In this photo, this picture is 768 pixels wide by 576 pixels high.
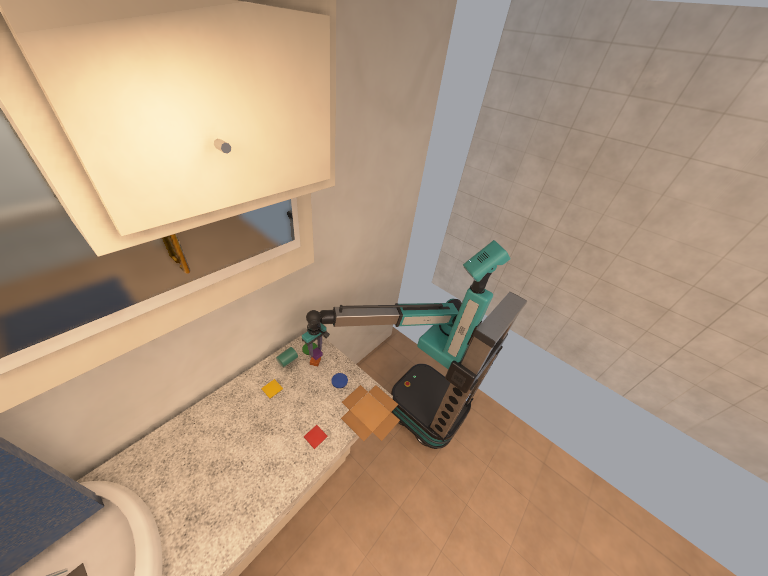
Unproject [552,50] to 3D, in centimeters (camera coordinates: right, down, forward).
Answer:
(119.3, -168.2, 211.8)

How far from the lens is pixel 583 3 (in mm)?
1922

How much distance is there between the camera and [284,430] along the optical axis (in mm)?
1416

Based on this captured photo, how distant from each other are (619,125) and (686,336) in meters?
1.69

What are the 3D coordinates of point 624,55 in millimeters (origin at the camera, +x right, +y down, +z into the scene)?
(1531, -1480, 1904)

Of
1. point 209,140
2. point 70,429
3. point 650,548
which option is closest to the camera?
point 209,140

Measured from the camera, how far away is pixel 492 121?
2.57m

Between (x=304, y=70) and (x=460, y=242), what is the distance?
2794mm

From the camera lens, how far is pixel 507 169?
2.66 m

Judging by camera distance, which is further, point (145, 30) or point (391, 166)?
point (391, 166)

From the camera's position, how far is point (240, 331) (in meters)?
1.49

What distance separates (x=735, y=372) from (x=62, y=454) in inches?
157.10

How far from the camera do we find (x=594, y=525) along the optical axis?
2.06 metres

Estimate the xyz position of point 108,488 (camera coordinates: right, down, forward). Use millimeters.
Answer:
(-1043, 759, 1133)

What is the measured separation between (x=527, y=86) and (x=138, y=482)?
332.2 cm

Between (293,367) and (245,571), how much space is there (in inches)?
47.11

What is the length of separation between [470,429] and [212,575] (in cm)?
194.7

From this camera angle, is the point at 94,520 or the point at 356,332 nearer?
the point at 94,520

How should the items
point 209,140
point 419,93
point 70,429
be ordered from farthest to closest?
point 419,93 → point 70,429 → point 209,140

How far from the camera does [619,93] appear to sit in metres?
1.99

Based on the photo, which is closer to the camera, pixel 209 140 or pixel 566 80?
pixel 209 140

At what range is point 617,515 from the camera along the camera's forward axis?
211.7 cm

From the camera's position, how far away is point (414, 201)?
2136 millimetres
